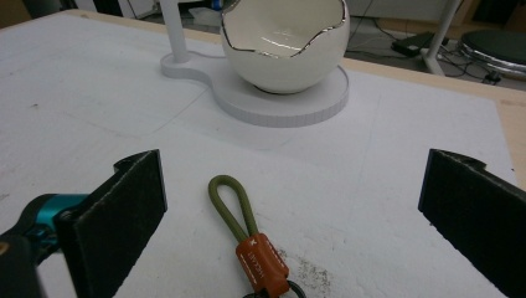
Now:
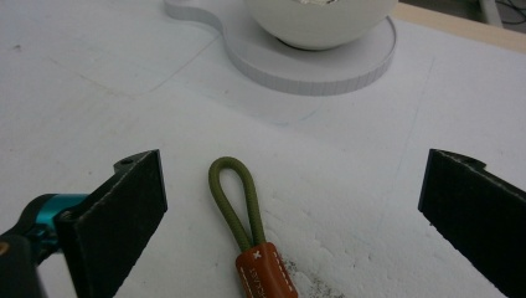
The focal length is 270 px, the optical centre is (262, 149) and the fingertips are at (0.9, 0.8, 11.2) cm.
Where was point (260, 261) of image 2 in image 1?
[256, 246]
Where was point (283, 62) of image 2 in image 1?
[262, 104]
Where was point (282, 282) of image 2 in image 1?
[275, 261]
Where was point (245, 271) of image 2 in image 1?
[244, 256]
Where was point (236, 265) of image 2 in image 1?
[236, 253]
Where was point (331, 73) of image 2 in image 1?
[301, 109]
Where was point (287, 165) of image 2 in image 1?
[271, 179]
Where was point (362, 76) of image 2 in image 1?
[325, 109]
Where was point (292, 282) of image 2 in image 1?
[283, 261]
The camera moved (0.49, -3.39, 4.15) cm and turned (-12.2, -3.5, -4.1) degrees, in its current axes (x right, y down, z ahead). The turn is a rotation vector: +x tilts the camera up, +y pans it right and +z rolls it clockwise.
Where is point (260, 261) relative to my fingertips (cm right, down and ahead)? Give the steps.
In image 1: (256, 246)
Lens distortion: small
Corrected for the turn = (256, 246) rotated by (12.2, 3.5, 4.1) degrees = (268, 185)
Parallax in y = 185 − 261 = -76 px
Pixels from centre = 185 − 149 = 36 px
Depth = (focal length × move down − pixels from centre × move ahead) ÷ parallax = (270 × (-3.39) − 36 × 4.15) ÷ (-76) = (-915.3 − 149.4) ÷ (-76) = -1064.7 ÷ (-76) = 14.0 cm
Right of the camera = (x − centre x) × depth ÷ focal length = (260 − 262) × 14.0 ÷ 270 = -0.1 cm
Down from the camera = (y − centre y) × depth ÷ focal length = (261 − 149) × 14.0 ÷ 270 = 5.8 cm
From the fingertips = (right, down, depth) − fingertips = (-0.1, 5.8, 14.0) − (0.9, 0.8, 11.2) = (-1.0, 5.0, 2.8) cm
Would closing now pinch that exact spot? no
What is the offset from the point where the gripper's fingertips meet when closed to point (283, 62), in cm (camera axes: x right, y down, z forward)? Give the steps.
In image 1: (262, 104)
Lens distortion: small
Corrected for the turn = (262, 104) rotated by (12.2, 3.5, 4.1) degrees = (285, 42)
Parallax in y = 42 − 62 = -20 px
Pixels from centre = 42 − 149 = -107 px
Depth = (focal length × move down − pixels from centre × move ahead) ÷ parallax = (270 × (-3.39) − (-107) × 4.15) ÷ (-20) = (-915.3 − (-444.05)) ÷ (-20) = -471.25 ÷ (-20) = 23.6 cm
Right of the camera = (x − centre x) × depth ÷ focal length = (283 − 262) × 23.6 ÷ 270 = 1.8 cm
Down from the camera = (y − centre y) × depth ÷ focal length = (62 − 149) × 23.6 ÷ 270 = -7.6 cm
From the fingertips = (right, down, depth) − fingertips = (1.8, -7.6, 23.6) − (0.9, 0.8, 11.2) = (0.9, -8.4, 12.4) cm
Would closing now pinch that exact spot? no
